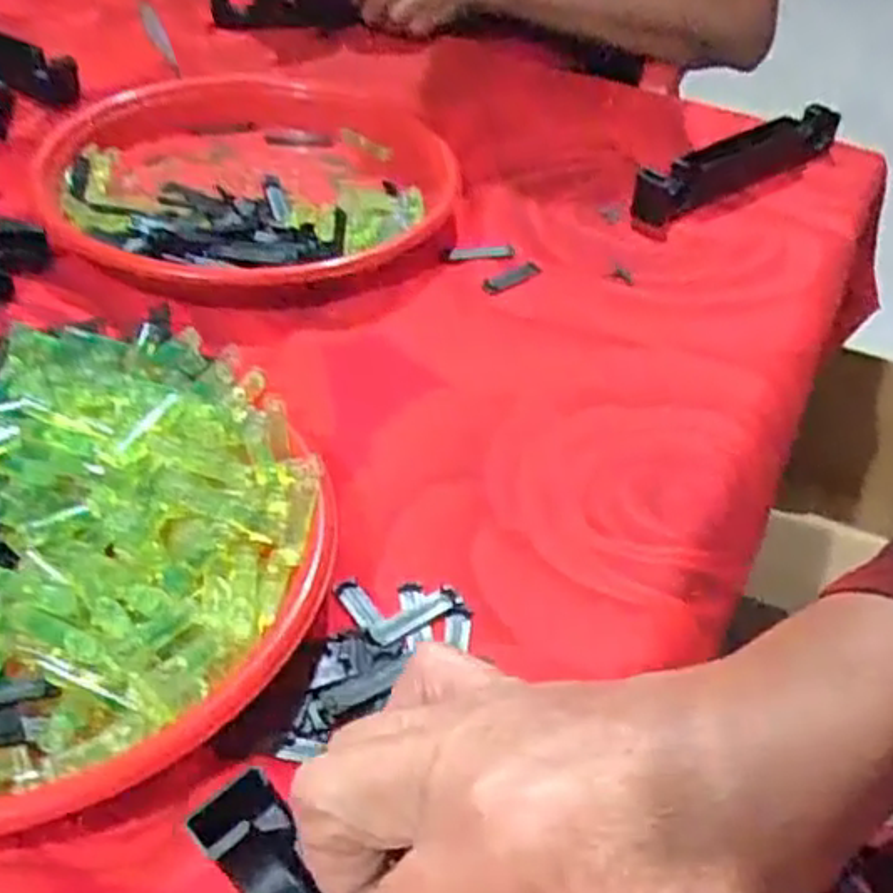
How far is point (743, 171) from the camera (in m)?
0.69
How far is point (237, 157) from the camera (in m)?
0.59
